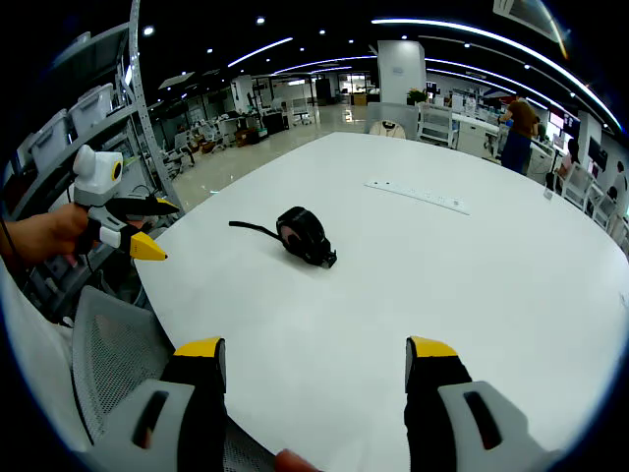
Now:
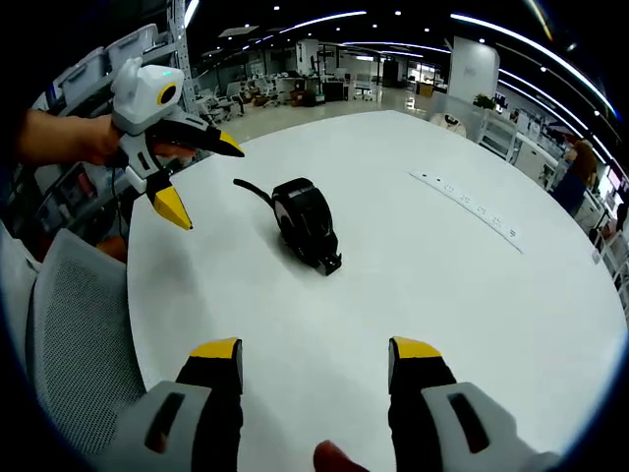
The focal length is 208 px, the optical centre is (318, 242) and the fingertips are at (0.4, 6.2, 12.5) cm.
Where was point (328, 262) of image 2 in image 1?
[328, 258]
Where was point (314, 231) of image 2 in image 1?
[316, 239]
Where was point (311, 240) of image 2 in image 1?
[314, 246]
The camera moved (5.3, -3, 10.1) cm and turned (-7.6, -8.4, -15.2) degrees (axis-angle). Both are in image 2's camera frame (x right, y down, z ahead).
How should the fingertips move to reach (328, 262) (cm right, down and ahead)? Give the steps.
Same point in image 1: (328, 258)
Lens distortion: small
Corrected for the turn = (328, 258) rotated by (7.6, 8.4, 15.2) degrees = (358, 237)
Parallax in x = 358 - 328 = 30 px
Pixels from centre = 358 - 318 = 40 px
Depth = (focal length * move right - pixels from centre * move ahead) / parallax = (208 * 5.3 - 40 * 10.1) / 30 = (1102.4 - 404) / 30 = 698.4 / 30 = 23.3 cm
Right of the camera = (x - centre x) * depth / focal length = (328 - 318) * 23.3 / 208 = 1.1 cm
Down from the camera = (y - centre y) * depth / focal length = (262 - 242) * 23.3 / 208 = 2.2 cm
Offset = (right, down, depth) - fingertips = (1.1, 2.2, 23.3) - (0.4, 6.2, 12.5) = (0.7, -4.0, 10.8) cm
Between the fingers? no
